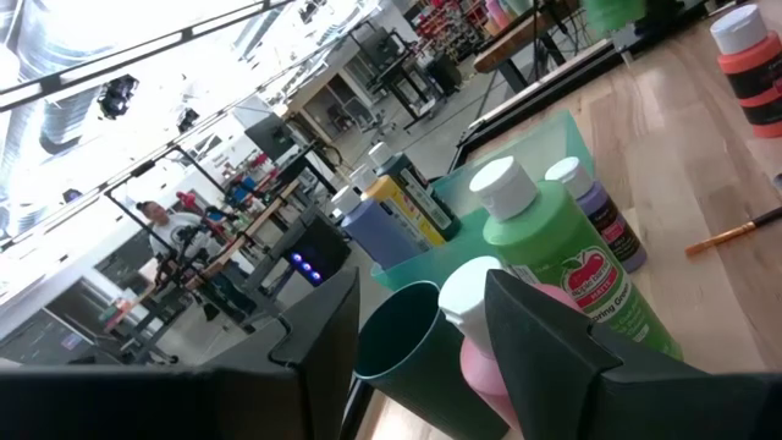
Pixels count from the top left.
The side of the image the red bottle near (750, 44) must move toward to reach the green bottle near (541, 234) is the left.
the pink bottle near (462, 289) is the destination; in depth from the camera, the dark cup goes closer
In this photo, the way the red bottle near (750, 44) must go, left or right, to reach the dark cup is left.
Left/right direction to push the pink bottle near (462, 289) to the red bottle near (750, 44): right.
The way the red bottle near (750, 44) must go, vertically in the frame, to land at the pink bottle near (462, 289) is down.
The answer for where the dark cup is vertically in the image relative to the red bottle near (750, 44) is down.
Toward the red bottle near (750, 44), the green bottle near (541, 234) must move in the image in this vertical direction: up.
